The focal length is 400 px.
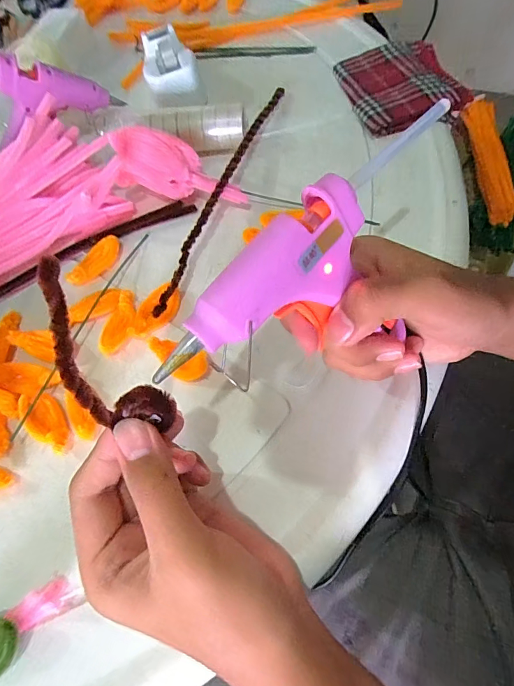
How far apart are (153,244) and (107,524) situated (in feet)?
0.787

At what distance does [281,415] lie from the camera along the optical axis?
270mm

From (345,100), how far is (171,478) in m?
0.378

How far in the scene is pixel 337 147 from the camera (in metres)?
0.355

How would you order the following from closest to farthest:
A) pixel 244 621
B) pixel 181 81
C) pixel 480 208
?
1. pixel 244 621
2. pixel 181 81
3. pixel 480 208

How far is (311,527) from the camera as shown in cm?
23.7

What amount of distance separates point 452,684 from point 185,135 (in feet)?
1.598

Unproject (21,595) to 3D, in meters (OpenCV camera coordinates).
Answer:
(-0.144, 0.155, 0.242)

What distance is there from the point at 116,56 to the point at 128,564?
0.554 meters

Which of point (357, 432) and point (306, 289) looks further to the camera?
point (357, 432)

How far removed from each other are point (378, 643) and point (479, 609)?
0.268 ft

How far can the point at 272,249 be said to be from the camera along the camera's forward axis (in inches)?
6.84

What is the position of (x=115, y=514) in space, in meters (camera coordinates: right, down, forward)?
(-0.066, 0.081, 0.186)

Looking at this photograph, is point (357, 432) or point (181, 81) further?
point (181, 81)

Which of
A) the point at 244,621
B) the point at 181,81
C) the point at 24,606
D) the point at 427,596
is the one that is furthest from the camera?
the point at 181,81

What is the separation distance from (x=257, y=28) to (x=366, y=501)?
496 mm

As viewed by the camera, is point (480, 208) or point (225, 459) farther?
point (480, 208)

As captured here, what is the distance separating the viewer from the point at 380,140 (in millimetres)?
351

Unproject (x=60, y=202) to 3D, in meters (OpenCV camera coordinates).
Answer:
(-0.175, -0.125, 0.352)

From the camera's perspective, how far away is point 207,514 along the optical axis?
225 millimetres

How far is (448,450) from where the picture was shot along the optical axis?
37.7 cm

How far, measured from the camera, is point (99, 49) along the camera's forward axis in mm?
478

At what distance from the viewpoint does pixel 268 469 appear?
0.834 ft
